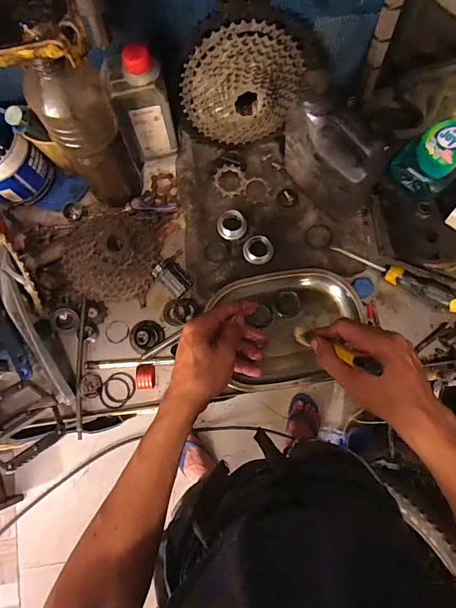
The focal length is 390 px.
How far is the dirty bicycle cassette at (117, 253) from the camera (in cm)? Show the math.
Edges: (61, 257), (160, 257)
True size ≈ 13.8 cm
Size in pixels = 160 − 61 = 99 px
Distance from the camera = focal length × true size / size in pixels = 390 × 13.8 / 99 = 54.4 cm
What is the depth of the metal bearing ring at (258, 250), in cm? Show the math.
Edges: (242, 250), (274, 250)
True size ≈ 4.7 cm
Size in pixels = 274 − 242 = 32 px
Distance from the camera = focal length × true size / size in pixels = 390 × 4.7 / 32 = 57.3 cm
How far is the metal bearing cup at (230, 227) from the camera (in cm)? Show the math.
Edges: (232, 209), (232, 241)
True size ≈ 4.7 cm
Size in pixels = 241 − 209 = 32 px
Distance from the camera = focal length × true size / size in pixels = 390 × 4.7 / 32 = 57.3 cm
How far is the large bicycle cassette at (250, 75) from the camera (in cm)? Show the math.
Edges: (242, 18), (242, 144)
True size ≈ 16.9 cm
Size in pixels = 144 − 18 = 126 px
Distance from the camera = focal length × true size / size in pixels = 390 × 16.9 / 126 = 52.3 cm
